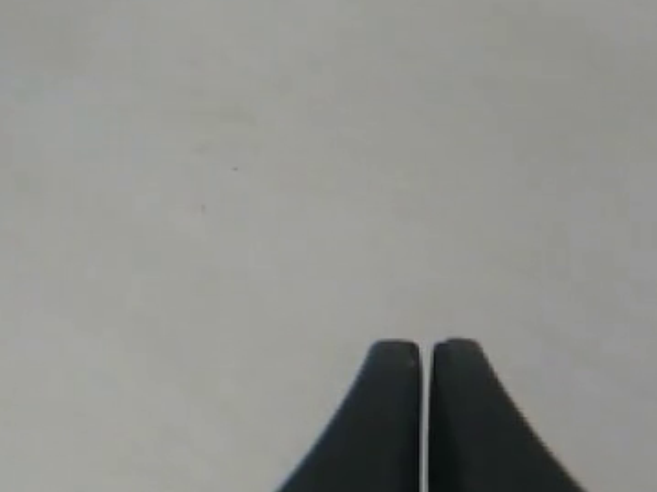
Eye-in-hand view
1. Give me the depth of point <330, 293>. Give it in mm.
311
2. Seen from the camera, which is farther off, point <520, 430> or point <251, 359>?
point <251, 359>
3. I need the actual distance from point <520, 430> to point <55, 227>, not the on-screen one. Give it in mm.
251
